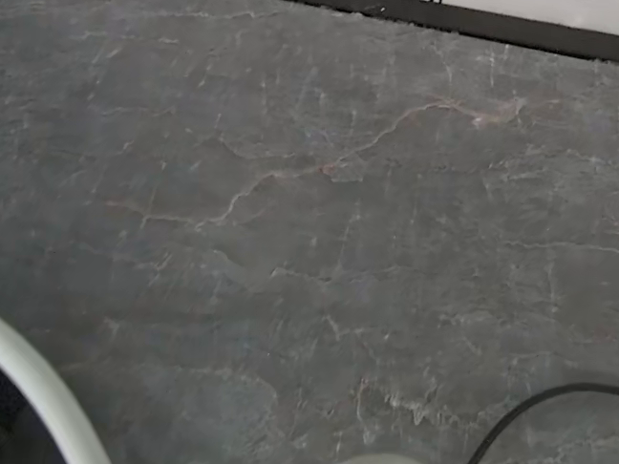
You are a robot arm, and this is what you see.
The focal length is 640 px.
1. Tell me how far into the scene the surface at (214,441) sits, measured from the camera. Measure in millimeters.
Estimated at 337 millimeters.
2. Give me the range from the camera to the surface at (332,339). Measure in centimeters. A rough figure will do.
Estimated at 34 centimeters.
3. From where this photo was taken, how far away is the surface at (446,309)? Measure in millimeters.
About 329 millimeters from the camera.
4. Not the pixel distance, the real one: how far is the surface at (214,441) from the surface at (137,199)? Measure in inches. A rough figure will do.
Close to 6 inches.
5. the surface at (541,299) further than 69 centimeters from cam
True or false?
false
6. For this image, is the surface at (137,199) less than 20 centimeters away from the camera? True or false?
false
